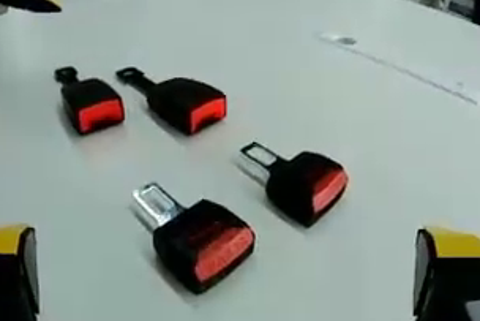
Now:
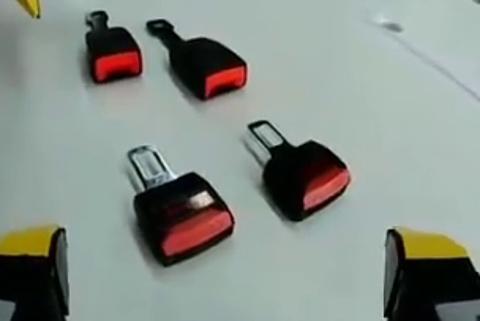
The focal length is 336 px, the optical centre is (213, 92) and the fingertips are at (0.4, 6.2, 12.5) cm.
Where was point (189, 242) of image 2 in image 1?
[218, 265]
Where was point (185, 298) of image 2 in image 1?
[221, 320]
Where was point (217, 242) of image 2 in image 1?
[242, 260]
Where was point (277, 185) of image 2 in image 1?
[281, 198]
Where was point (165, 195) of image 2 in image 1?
[182, 225]
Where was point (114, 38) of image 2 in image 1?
[90, 90]
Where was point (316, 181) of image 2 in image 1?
[318, 186]
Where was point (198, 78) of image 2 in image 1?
[181, 115]
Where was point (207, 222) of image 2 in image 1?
[231, 241]
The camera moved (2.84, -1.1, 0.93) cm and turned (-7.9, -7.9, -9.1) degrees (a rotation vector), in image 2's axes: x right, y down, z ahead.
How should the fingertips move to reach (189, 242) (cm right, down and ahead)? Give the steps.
Same point in image 1: (218, 265)
Lens distortion: large, but it mostly cancels out here
Without the rotation = (218, 265) rotated by (7.9, 7.9, 9.1) degrees = (240, 213)
Shift in x = 240 − 189 = 51 px
Pixels from centre = 240 − 213 = 27 px
Depth = (focal length × move right − pixels from centre × move ahead) / shift = (336 × 2.84 − 27 × 0.93) / 51 = (954.24 − 25.11) / 51 = 929.13 / 51 = 18.2 cm
Right of the camera ≈ -1.4 cm
Down from the camera ≈ 8.8 cm
From the fingertips = (right, down, depth) − fingertips = (-1.4, 8.8, 18.2) − (0.4, 6.2, 12.5) = (-1.8, 2.6, 5.7) cm
Between the fingers? no
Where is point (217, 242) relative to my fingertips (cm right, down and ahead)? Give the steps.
Same point in image 1: (242, 260)
Lens distortion: large, but it mostly cancels out here
Without the rotation = (242, 260) rotated by (7.9, 7.9, 9.1) degrees = (264, 214)
Shift in x = 264 − 217 = 47 px
Pixels from centre = 264 − 213 = 51 px
Depth = (focal length × move right − pixels from centre × move ahead) / shift = (336 × 2.84 − 51 × 0.93) / 47 = (954.24 − 47.43) / 47 = 906.81 / 47 = 19.3 cm
Right of the camera ≈ 0.2 cm
Down from the camera ≈ 9.3 cm
From the fingertips = (right, down, depth) − fingertips = (0.2, 9.3, 19.3) − (0.4, 6.2, 12.5) = (-0.2, 3.1, 6.8) cm
Between the fingers? no
